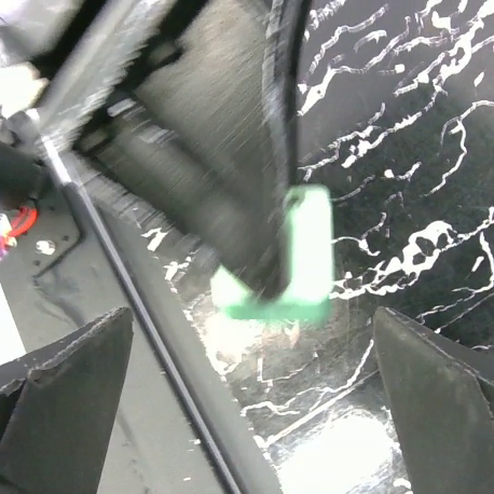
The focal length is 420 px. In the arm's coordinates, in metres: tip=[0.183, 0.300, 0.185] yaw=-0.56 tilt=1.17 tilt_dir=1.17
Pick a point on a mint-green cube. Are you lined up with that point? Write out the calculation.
Mint-green cube: pixel (301, 259)
Where the gripper would land, going straight down: (336, 351)
Gap right in the picture: about 0.022 m, after correcting for the viewing angle (in raw pixels, the point is left of the landing spot)
Gap up in the picture: about 0.016 m
Picture right, in the arm's axes = (cos(yaw), sin(yaw)) = (cos(-0.56), sin(-0.56)) = (0.847, -0.531)
Picture up, in the arm's axes = (-sin(yaw), cos(yaw)) = (0.531, 0.847)
Move = gap right * picture right + gap up * picture up = 0.022 * (0.847, -0.531) + 0.016 * (0.531, 0.847) = (0.027, 0.002) m
New position = tip + move = (0.183, 0.300) + (0.027, 0.002) = (0.210, 0.302) m
Distance to move = sqrt(0.027^2 + 0.002^2) = 0.027 m
Lined up (within 0.02 m)? 0.027 >= 0.02, so no
